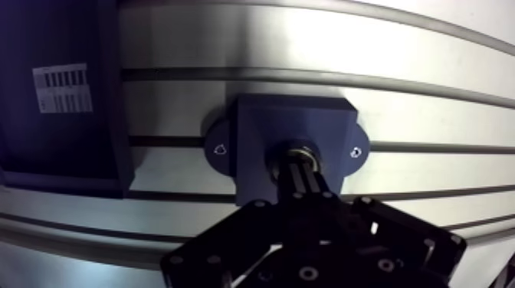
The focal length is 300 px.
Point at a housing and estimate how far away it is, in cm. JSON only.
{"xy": [260, 122], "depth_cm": 17.5}
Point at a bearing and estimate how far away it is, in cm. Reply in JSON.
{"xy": [295, 147], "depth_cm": 17.8}
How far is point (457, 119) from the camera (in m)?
0.201
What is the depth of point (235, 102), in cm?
18.4
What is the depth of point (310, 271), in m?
0.080
